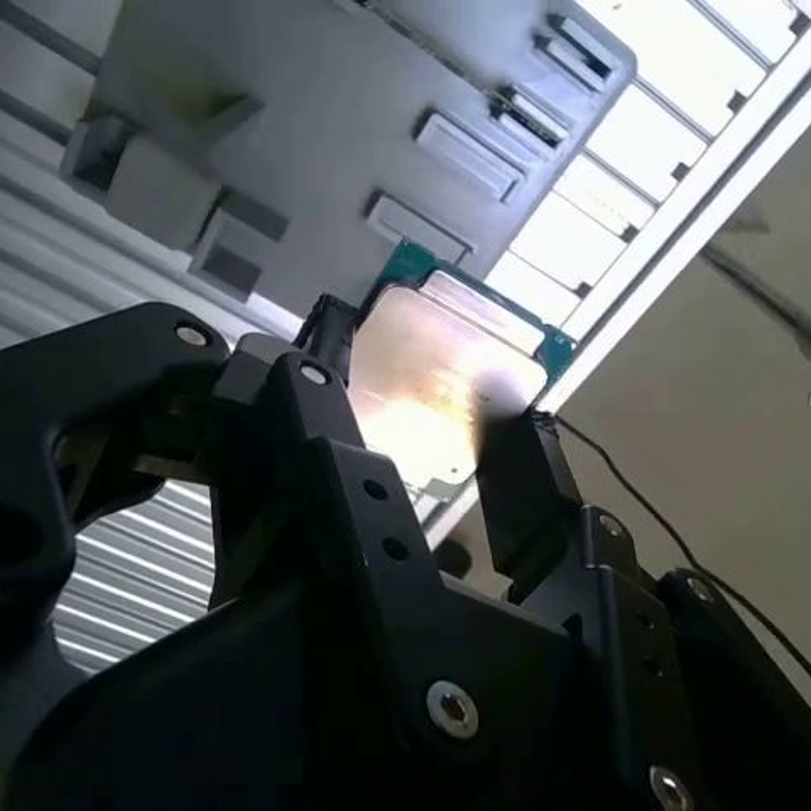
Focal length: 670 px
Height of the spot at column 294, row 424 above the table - 27.8 cm
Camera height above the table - 35.6 cm
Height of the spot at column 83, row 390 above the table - 28.5 cm
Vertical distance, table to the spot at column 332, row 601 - 30.6 cm
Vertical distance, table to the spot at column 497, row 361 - 23.4 cm
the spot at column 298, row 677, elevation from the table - 31.4 cm
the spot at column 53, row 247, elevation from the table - 0.0 cm
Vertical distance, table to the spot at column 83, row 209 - 0.0 cm
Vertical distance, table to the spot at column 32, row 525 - 30.8 cm
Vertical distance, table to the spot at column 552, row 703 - 31.1 cm
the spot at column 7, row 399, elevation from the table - 29.2 cm
